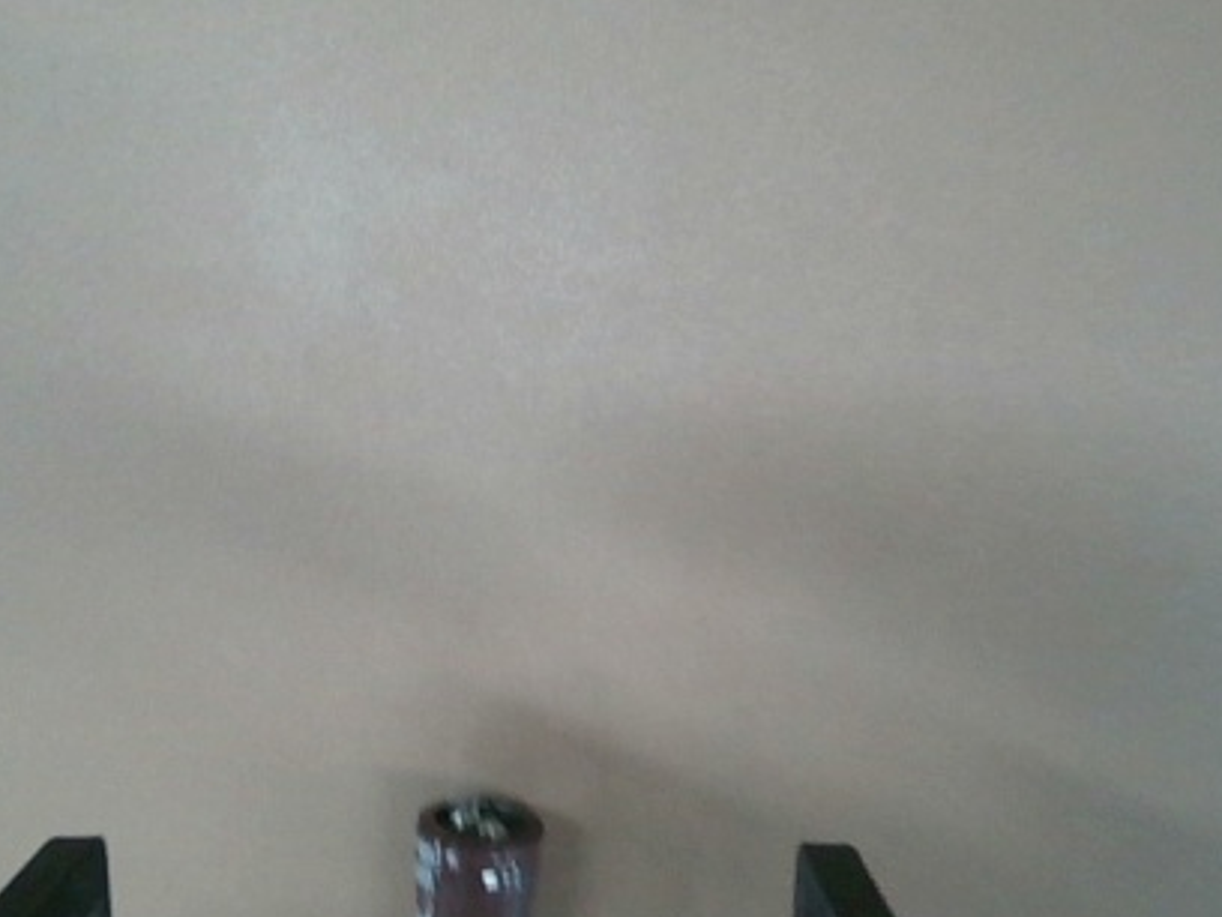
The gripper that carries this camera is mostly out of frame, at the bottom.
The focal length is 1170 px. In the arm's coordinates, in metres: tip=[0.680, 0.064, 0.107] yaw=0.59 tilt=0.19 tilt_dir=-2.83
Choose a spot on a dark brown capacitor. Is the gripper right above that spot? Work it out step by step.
Dark brown capacitor: pixel (477, 843)
Where the gripper would land: (571, 710)
Error right in the image ~ -0.019 m
Error up in the image ~ -0.026 m
Image right, in the arm's axes = (cos(yaw), sin(yaw)) = (cos(0.59), sin(0.59)) = (0.831, 0.556)
Image up, in the arm's axes = (-sin(yaw), cos(yaw)) = (-0.556, 0.831)
Move = error right * image right + error up * image up = -0.019 * (0.831, 0.556) + (-0.026) * (-0.556, 0.831) = (-0.001, -0.032) m
Target = tip + move = (0.680, 0.064) + (-0.001, -0.032) = (0.679, 0.032) m
Distance to move = sqrt((-0.001)**2 + (-0.032)**2) = 0.032 m
Lined up (within 0.02 m)? 0.032 >= 0.02, so no
